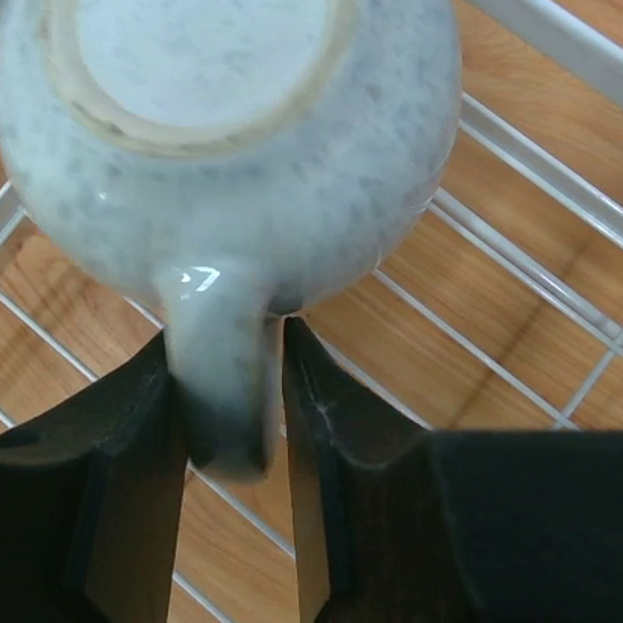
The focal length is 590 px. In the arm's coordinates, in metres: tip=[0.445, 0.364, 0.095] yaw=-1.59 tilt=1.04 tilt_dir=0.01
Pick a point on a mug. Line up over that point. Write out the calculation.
Mug: pixel (226, 73)
Where the gripper would land: (238, 332)
Offset right in the image ≈ 0.002 m
Offset up in the image ≈ 0.038 m
Image right, in the arm's axes = (cos(yaw), sin(yaw)) = (cos(-1.59), sin(-1.59)) = (-0.019, -1.000)
Image up, in the arm's axes = (-sin(yaw), cos(yaw)) = (1.000, -0.019)
Move = offset right · image right + offset up · image up = 0.002 · (-0.019, -1.000) + 0.038 · (1.000, -0.019) = (0.038, -0.003) m
Target = tip + move = (0.445, 0.364) + (0.038, -0.003) = (0.483, 0.361) m
Distance to move = √(0.038² + (-0.003)²) = 0.038 m
Already lined up (within 0.02 m)? 0.038 ≥ 0.02, so no
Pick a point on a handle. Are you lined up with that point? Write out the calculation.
Handle: pixel (223, 335)
Where the gripper would land: (238, 332)
Offset right in the image ≈ 0.001 m
Offset up in the image ≈ -0.003 m
Image right, in the arm's axes = (cos(yaw), sin(yaw)) = (cos(-1.59), sin(-1.59)) = (-0.019, -1.000)
Image up, in the arm's axes = (-sin(yaw), cos(yaw)) = (1.000, -0.019)
Move = offset right · image right + offset up · image up = 0.001 · (-0.019, -1.000) + (-0.003) · (1.000, -0.019) = (-0.003, -0.001) m
Target = tip + move = (0.445, 0.364) + (-0.003, -0.001) = (0.442, 0.363) m
Distance to move = √((-0.003)² + (-0.001)²) = 0.003 m
Lined up (within 0.02 m)? 0.003 < 0.02, so yes
